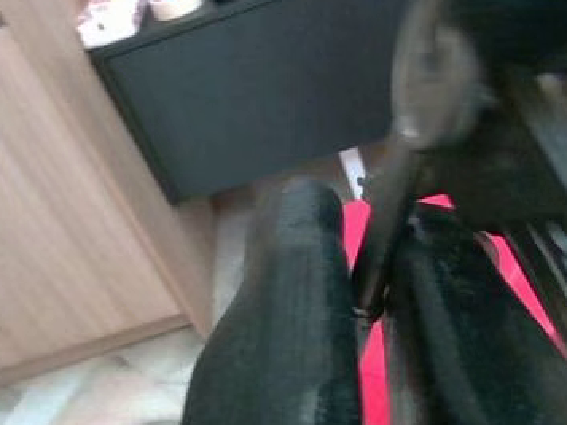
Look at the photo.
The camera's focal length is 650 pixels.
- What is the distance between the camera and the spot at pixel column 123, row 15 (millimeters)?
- It's about 1059 millimeters away.
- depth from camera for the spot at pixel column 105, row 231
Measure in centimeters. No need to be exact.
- Depth: 109 centimeters.
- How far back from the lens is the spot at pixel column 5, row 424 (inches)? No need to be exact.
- The camera is 49 inches from the spot at pixel column 5, row 424.
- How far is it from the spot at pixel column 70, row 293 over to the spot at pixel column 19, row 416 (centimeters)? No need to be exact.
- Around 29 centimeters.
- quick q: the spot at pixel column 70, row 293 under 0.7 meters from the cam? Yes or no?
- no
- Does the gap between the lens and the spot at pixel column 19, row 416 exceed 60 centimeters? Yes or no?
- yes
